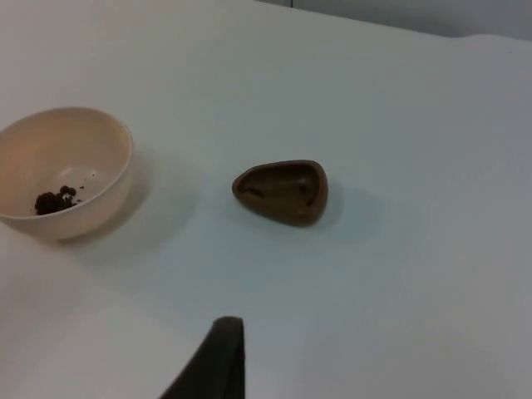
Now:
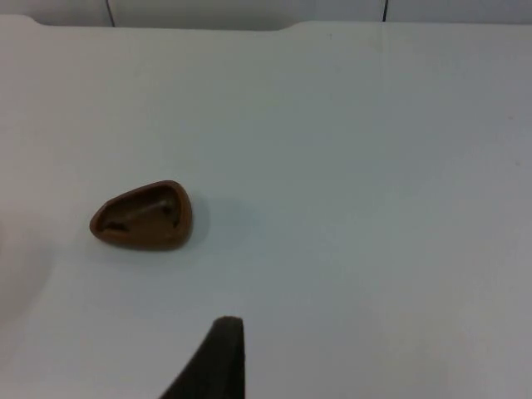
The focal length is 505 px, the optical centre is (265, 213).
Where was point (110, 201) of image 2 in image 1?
[255, 167]
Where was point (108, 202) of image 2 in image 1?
[253, 168]
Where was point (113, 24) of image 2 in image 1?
[291, 6]
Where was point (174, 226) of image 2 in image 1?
[308, 205]
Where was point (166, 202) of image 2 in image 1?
[305, 181]
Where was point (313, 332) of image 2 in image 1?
[423, 342]
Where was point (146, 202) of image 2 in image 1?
[287, 176]
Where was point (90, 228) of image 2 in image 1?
[232, 187]
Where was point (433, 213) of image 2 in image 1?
out of view
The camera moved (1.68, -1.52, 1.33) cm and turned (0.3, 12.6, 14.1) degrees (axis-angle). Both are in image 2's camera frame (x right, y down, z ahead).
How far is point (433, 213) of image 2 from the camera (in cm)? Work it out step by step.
In image 1: out of view, so can't triangulate
Estimated depth ≈ 49.8 cm
